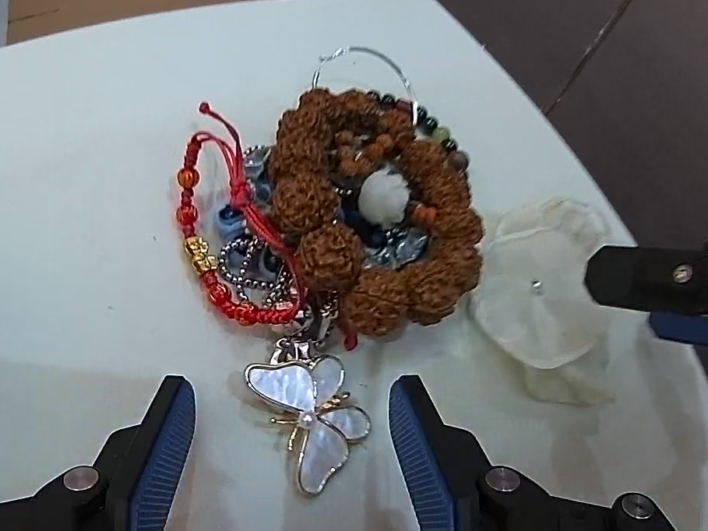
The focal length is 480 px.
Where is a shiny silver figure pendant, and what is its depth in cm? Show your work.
Position in the image: (300, 386)
Edges: (278, 341), (341, 467)
Apparent size = √((341 - 278)² + (467 - 341)²) = 141 px
Physical size ≈ 4.1 cm
Depth = focal length · physical size / apparent size = 480 · 4.1 / 141 = 14.0 cm
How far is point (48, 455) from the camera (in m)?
0.11
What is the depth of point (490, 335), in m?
0.14
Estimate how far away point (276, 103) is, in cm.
19.2
